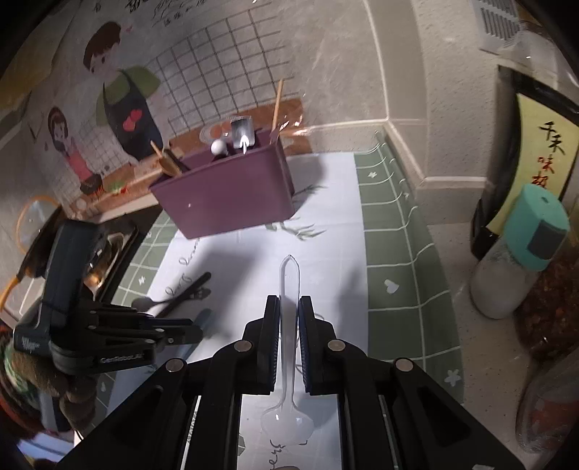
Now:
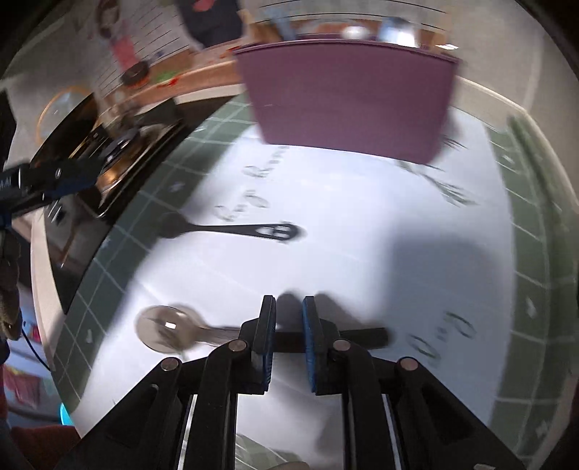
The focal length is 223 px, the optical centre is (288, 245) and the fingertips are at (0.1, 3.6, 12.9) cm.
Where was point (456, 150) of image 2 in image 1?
[315, 195]
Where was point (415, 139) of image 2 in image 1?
[269, 208]
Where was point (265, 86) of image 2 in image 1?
[176, 206]
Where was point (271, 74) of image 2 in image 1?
[174, 199]
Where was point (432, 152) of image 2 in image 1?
[289, 209]
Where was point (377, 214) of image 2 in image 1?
[250, 268]
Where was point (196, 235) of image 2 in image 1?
[158, 307]
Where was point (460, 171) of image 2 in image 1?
[315, 212]
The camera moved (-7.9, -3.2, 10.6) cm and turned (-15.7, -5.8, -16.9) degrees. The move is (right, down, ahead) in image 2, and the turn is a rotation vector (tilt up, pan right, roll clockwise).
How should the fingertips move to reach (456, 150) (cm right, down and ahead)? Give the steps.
In image 1: (315, 195)
Lens distortion: too large to triangulate
Depth ≈ 17.3 cm
Right of the camera ≈ 18.1 cm
Down from the camera ≈ -10.2 cm
From the fingertips = (right, down, depth) - fingertips = (18.1, -10.2, 17.3) - (0.1, 3.6, 12.9) = (18.0, -13.8, 4.4) cm
Between the fingers? no
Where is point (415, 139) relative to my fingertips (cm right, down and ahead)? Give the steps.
In image 1: (269, 208)
Lens distortion: too large to triangulate
Depth ≈ 15.0 cm
Right of the camera ≈ 10.7 cm
Down from the camera ≈ -8.9 cm
From the fingertips = (right, down, depth) - fingertips = (10.7, -8.9, 15.0) - (0.1, 3.6, 12.9) = (10.6, -12.5, 2.1) cm
Between the fingers? no
